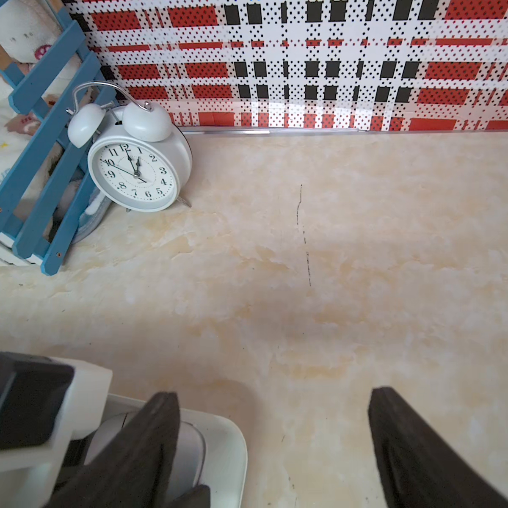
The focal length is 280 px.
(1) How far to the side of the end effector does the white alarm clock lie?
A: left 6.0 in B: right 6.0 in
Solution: A
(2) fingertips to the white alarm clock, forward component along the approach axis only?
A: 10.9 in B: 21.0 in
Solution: A
